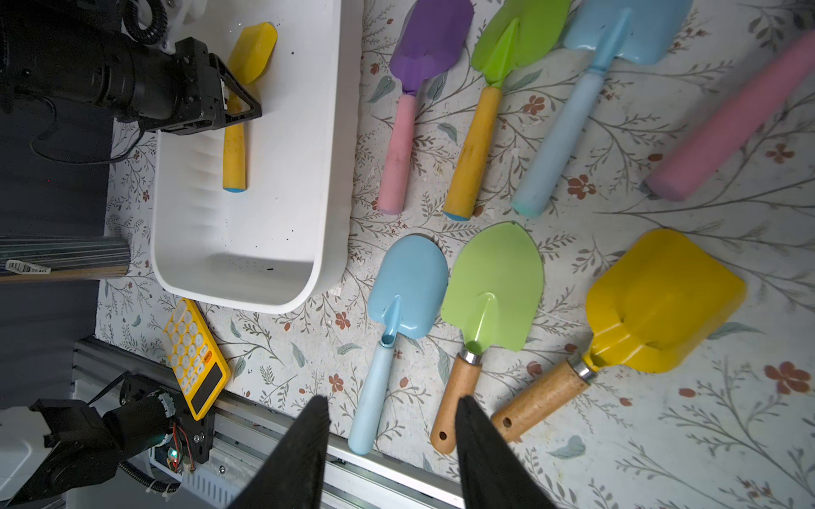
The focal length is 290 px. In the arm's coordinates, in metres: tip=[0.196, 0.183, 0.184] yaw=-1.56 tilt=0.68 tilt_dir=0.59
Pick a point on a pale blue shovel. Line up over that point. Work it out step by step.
Pale blue shovel: at (408, 290)
Going straight down, the gripper lands at: (472, 331)
Offset right in the picture ≈ -0.057 m
Offset up in the picture ≈ 0.031 m
Picture right, in the arm's axes = (cos(yaw), sin(yaw)) = (cos(-1.56), sin(-1.56)) = (0.011, -1.000)
Picture up, in the arm's axes = (-sin(yaw), cos(yaw)) = (1.000, 0.011)
Move = offset right * picture right + offset up * picture up = -0.057 * (0.011, -1.000) + 0.031 * (1.000, 0.011) = (0.030, 0.057) m
New position = tip + move = (0.196, 0.183) + (0.030, 0.057) = (0.226, 0.240) m
Distance to move = sqrt(0.030^2 + 0.057^2) = 0.064 m
Already lined up (within 0.02 m)? 0.064 >= 0.02, so no
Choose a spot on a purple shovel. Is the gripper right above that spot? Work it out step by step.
Purple shovel: at (437, 20)
Going straight down, the gripper lands at: (472, 331)
Offset right in the picture ≈ -0.025 m
Offset up in the picture ≈ 0.263 m
Picture right, in the arm's axes = (cos(yaw), sin(yaw)) = (cos(-1.56), sin(-1.56)) = (0.011, -1.000)
Picture up, in the arm's axes = (-sin(yaw), cos(yaw)) = (1.000, 0.011)
Move = offset right * picture right + offset up * picture up = -0.025 * (0.011, -1.000) + 0.263 * (1.000, 0.011) = (0.263, 0.028) m
New position = tip + move = (0.196, 0.183) + (0.263, 0.028) = (0.459, 0.211) m
Distance to move = sqrt(0.263^2 + 0.028^2) = 0.264 m
Lined up (within 0.02 m)? 0.264 >= 0.02, so no
